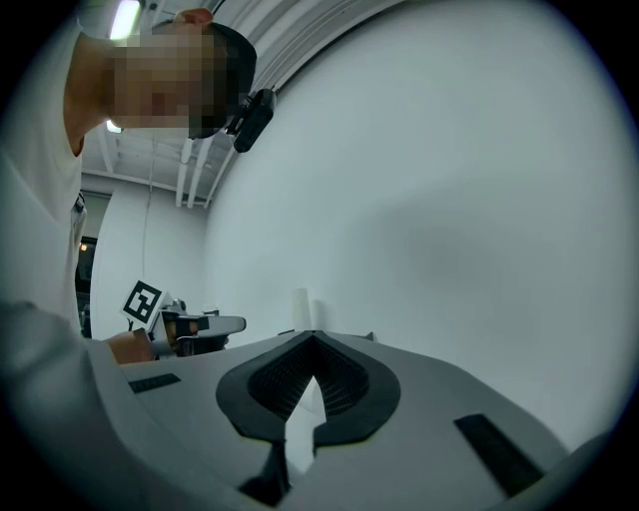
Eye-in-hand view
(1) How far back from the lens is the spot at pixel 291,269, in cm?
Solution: I'd estimate 42.7 cm.
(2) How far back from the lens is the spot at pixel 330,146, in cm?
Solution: I'd estimate 38.7 cm.
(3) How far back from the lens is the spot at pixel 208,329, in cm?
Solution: I'd estimate 17.8 cm.
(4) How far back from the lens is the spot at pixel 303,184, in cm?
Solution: I'd estimate 44.5 cm.
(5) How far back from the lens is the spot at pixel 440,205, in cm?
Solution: I'd estimate 20.0 cm.
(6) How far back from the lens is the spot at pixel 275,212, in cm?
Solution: I'd estimate 53.4 cm.
